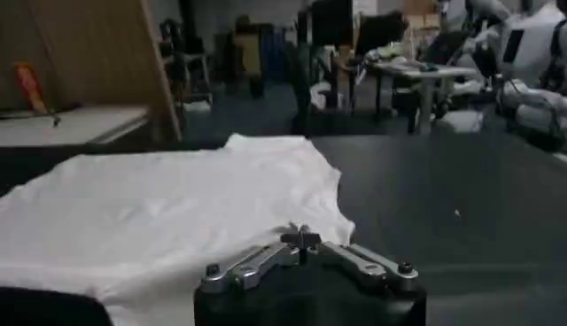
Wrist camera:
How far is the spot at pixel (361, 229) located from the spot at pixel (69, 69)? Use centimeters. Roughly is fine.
170cm
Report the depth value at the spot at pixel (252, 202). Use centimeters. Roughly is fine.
About 45cm from the camera.
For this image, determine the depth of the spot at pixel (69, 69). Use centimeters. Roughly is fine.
I'd estimate 145cm.
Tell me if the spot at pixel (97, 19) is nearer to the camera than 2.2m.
Yes
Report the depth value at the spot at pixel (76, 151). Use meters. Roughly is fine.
It's about 0.75m away.
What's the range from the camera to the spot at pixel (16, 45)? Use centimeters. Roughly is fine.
It's roughly 139cm from the lens.
